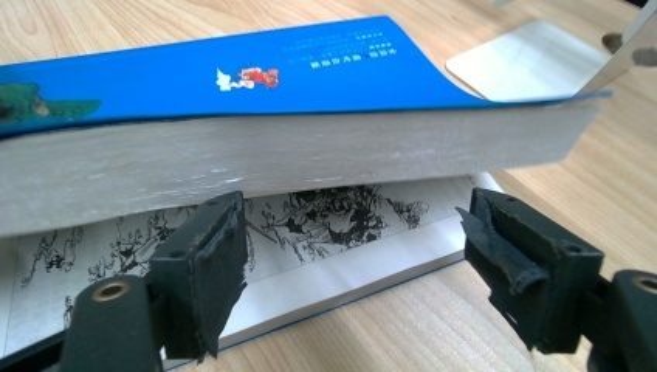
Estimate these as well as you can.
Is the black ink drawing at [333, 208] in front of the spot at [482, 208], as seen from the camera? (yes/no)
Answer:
No
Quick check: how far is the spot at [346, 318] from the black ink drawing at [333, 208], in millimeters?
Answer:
Roughly 55 millimeters in a straight line.
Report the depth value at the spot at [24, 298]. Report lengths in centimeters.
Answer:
It's roughly 14.1 centimeters from the lens.
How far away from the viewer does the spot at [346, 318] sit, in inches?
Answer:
Approximately 5.8 inches.
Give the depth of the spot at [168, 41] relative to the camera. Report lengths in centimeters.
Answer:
It's about 24.6 centimeters away.
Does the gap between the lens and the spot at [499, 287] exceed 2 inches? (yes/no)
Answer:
Yes
